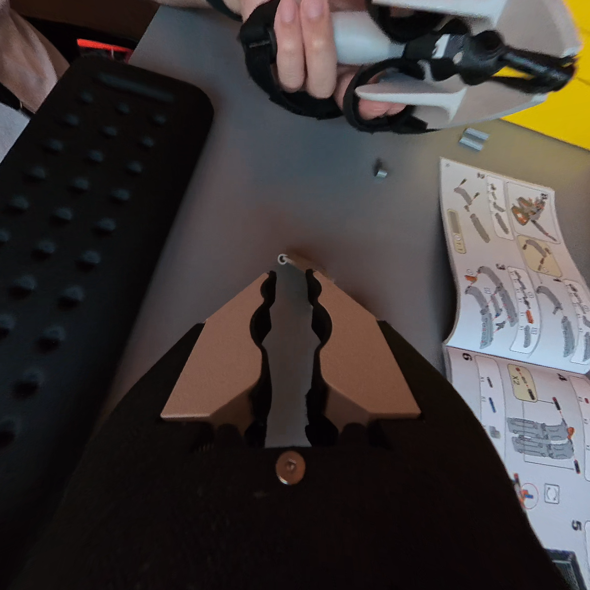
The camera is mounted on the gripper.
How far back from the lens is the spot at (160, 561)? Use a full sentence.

The spot at (160, 561) sits 0.039 m from the camera.

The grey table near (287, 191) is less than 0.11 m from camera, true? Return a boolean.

False

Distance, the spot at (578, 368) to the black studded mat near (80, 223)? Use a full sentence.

The direct distance between the spot at (578, 368) and the black studded mat near (80, 223) works out to 0.362 m.

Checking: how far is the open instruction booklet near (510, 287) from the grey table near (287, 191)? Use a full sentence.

As the crow flies, the open instruction booklet near (510, 287) to the grey table near (287, 191) is 0.188 m.

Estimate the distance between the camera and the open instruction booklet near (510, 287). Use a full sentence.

In camera coordinates, the open instruction booklet near (510, 287) has a depth of 0.190 m.

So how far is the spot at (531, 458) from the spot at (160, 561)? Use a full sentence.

The segment joining the spot at (531, 458) and the spot at (160, 561) has a length of 0.231 m.

